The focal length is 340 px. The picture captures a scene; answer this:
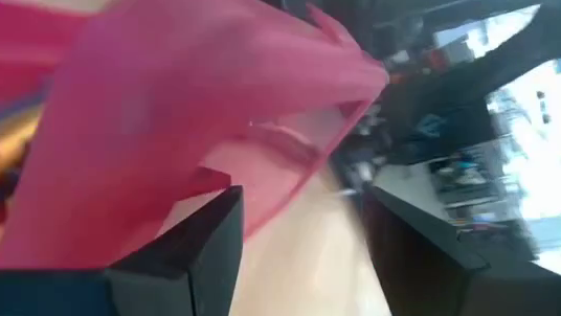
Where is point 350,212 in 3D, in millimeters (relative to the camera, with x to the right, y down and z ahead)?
(125, 99, 619)

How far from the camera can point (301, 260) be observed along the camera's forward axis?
406 mm

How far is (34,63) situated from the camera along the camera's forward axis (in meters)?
0.183

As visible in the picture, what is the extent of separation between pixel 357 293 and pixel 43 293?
22.03 inches

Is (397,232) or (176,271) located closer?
(176,271)

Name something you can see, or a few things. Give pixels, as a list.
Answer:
- hinged lid (169, 104)

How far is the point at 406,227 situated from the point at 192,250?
1.92 inches

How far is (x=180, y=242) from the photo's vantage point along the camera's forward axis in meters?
0.071

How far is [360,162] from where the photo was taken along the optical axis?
600 millimetres

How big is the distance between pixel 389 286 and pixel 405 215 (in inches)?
0.76

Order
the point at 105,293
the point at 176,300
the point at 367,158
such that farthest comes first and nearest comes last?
the point at 367,158, the point at 176,300, the point at 105,293

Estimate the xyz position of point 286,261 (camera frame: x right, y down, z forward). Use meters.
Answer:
(0.006, 0.112, 0.373)

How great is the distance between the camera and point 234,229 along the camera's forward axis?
0.097m

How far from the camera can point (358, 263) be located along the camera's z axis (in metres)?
0.582

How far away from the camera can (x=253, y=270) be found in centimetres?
31.6

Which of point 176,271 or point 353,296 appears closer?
point 176,271

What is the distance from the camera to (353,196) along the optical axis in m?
0.648

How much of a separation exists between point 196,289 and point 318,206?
438 millimetres
